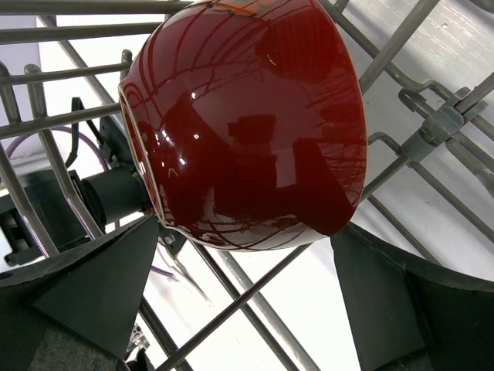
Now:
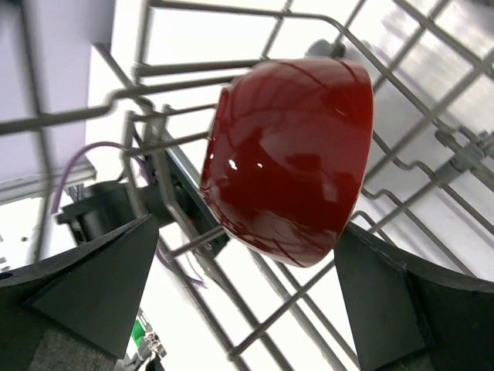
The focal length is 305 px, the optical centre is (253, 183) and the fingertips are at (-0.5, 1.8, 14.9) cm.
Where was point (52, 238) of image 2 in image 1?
out of view
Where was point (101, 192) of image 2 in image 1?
[38, 182]
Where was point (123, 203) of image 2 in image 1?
[60, 195]
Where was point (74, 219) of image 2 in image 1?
[9, 214]
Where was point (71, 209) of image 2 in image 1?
[5, 202]
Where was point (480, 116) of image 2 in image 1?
[459, 67]
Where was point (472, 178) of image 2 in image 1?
[447, 153]
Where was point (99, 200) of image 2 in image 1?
[34, 192]
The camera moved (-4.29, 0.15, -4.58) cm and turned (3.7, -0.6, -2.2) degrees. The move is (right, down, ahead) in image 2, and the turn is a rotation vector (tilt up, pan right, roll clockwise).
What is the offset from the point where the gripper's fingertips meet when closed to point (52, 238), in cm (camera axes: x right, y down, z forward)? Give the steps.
Same point in image 1: out of view, so can't triangulate
Estimated depth ~ 31.7 cm
Right of the camera ~ -21.1 cm
Down from the camera ~ 5.7 cm
Offset = (right, down, depth) - fingertips = (-21.1, 5.7, 31.7) - (-0.5, 1.8, 14.9) = (-20.6, 3.9, 16.8) cm
If I closed now, would that point be between the fingertips? no
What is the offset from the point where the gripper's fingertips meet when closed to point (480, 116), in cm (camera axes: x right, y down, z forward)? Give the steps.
Same point in image 1: (459, 67)
Lens distortion: small
Without the rotation = (459, 67) rotated by (-3.7, 0.6, 2.2) degrees = (463, 96)
Parallax in y = 96 - 116 = -20 px
Pixels from centre = 96 - 183 = -87 px
Depth = (focal length * move down - pixels from centre * move ahead) / parallax = (305 * 0.15 - (-87) * (-4.58)) / (-20) = (45.75 - 398.46) / (-20) = -352.71 / (-20) = 17.6 cm
Right of the camera ~ 13.3 cm
Down from the camera ~ -4.0 cm
Offset = (right, down, depth) - fingertips = (13.3, -4.0, 17.6) - (-0.5, 1.8, 14.9) = (13.8, -5.8, 2.7) cm
If I closed now, would that point be between the fingertips? no
